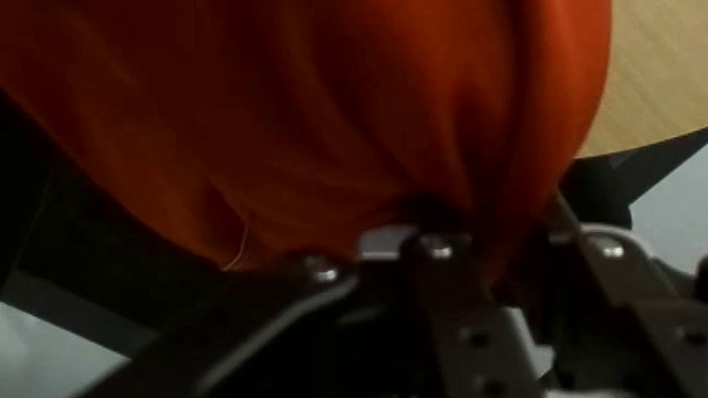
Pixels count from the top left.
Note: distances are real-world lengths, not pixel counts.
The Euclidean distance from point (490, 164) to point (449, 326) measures 0.047 metres.
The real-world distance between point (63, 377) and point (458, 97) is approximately 1.455 metres.
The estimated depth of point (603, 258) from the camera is 0.127 metres.
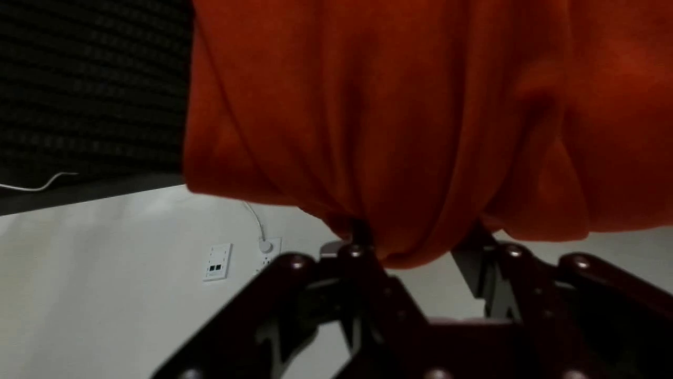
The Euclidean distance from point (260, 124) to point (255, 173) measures 0.019 metres.
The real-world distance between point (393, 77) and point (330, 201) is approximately 0.049 metres.
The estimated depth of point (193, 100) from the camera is 0.134 metres.
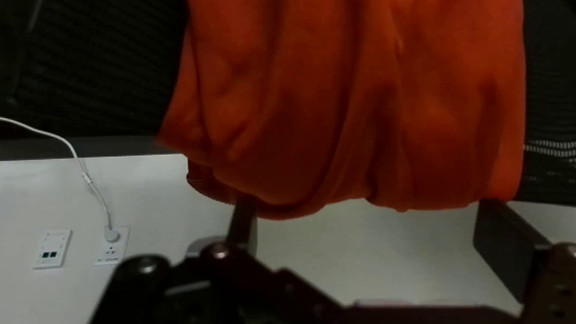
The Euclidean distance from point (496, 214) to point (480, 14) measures 0.209 metres.
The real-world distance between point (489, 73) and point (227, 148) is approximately 0.198 metres.
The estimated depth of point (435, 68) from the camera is 0.281 metres.
